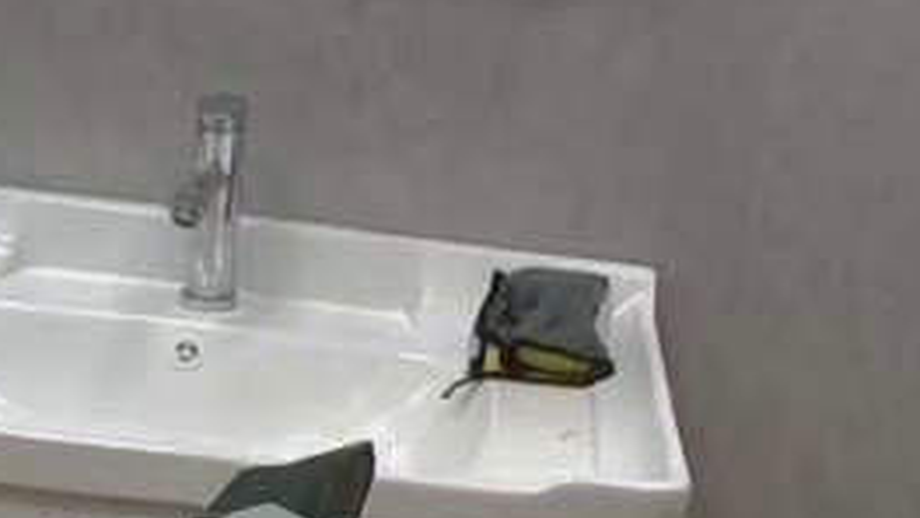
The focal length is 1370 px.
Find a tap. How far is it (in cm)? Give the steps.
Position in the image: (211, 197)
Edges: (200, 309), (214, 96)
Size in the image = √((214 − 200)² + (309 − 96)²) = 213 px
Physical size ≈ 19.6 cm
Depth = focal length × physical size ÷ size in the image = 1370 × 19.6 ÷ 213 = 126.1 cm
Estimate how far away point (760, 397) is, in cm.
134.8
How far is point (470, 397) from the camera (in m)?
1.135
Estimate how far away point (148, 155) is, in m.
1.274
